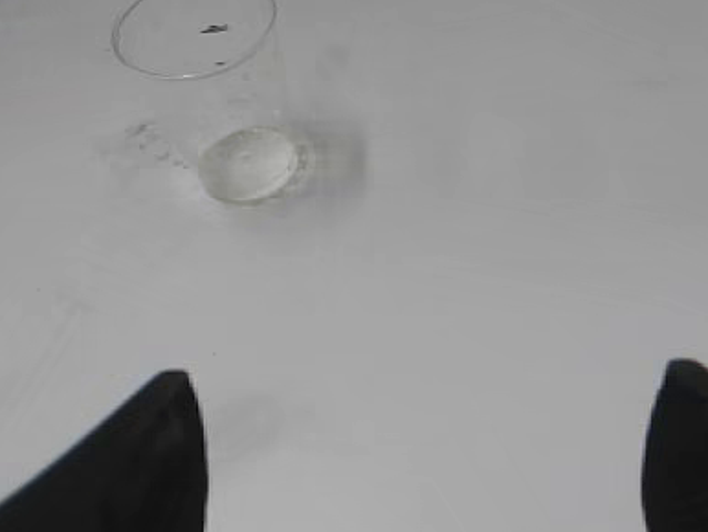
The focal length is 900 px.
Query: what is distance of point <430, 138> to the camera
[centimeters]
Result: Point <430, 138> sits about 46.1cm away.
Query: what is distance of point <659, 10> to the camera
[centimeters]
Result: Point <659, 10> sits about 49.1cm away.
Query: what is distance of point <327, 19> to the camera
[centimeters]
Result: Point <327, 19> sits about 53.1cm away.
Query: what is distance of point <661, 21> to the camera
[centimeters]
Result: Point <661, 21> sits about 48.6cm away.
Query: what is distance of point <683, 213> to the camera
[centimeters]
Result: Point <683, 213> sits about 40.7cm away.
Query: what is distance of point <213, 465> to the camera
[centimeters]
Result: Point <213, 465> sits about 37.2cm away.
